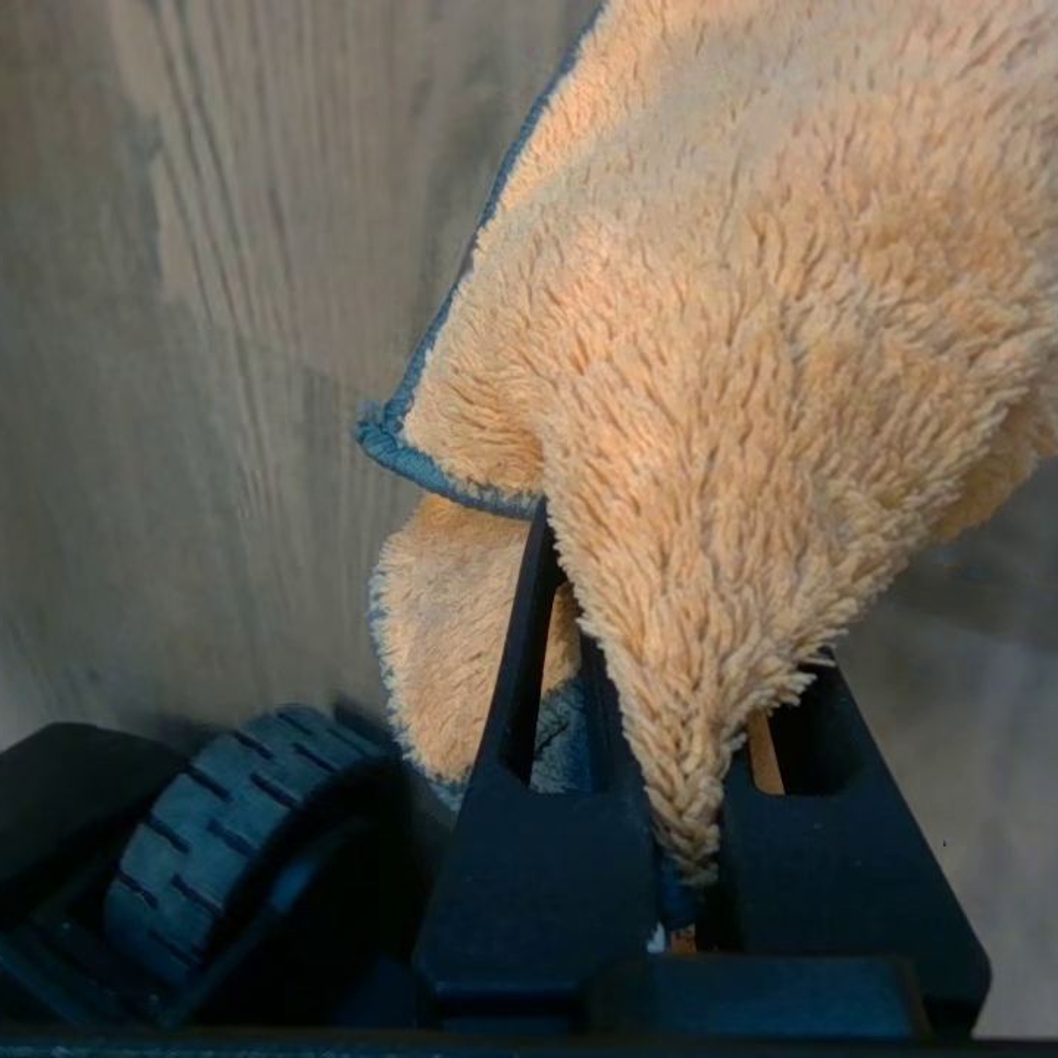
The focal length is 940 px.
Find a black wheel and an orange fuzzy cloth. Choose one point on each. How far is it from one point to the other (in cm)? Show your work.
Black wheel: pixel (282, 773), depth ≈ 39.9 cm
Orange fuzzy cloth: pixel (766, 354), depth ≈ 8.6 cm
Offset in the image plane ≈ 18.4 cm
Depth offset = 39.9 − 8.6 = 31.3 cm
Distance = √(offset in the image plane² + depth offset²) = √(18.4² + 31.3²) = 36.3 cm
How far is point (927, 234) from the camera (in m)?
0.09
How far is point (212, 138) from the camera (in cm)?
31.4
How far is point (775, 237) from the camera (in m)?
0.09
